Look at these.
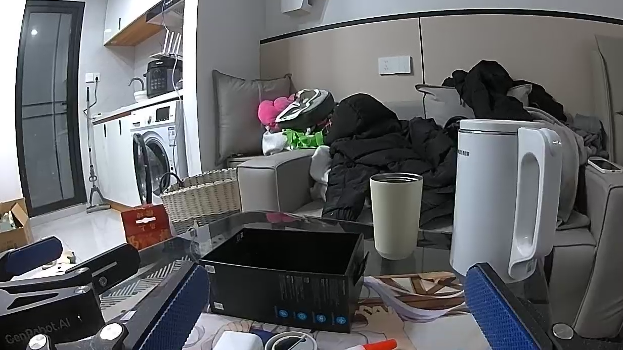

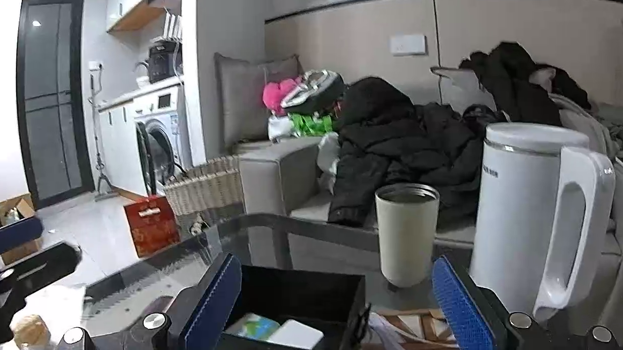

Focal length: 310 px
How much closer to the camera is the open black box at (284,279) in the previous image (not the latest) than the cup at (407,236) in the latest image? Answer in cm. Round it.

8 cm

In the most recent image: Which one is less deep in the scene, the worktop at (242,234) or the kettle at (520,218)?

the kettle

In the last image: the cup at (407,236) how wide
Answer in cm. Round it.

about 8 cm

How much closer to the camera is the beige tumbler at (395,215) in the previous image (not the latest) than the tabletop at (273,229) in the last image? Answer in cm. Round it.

21 cm

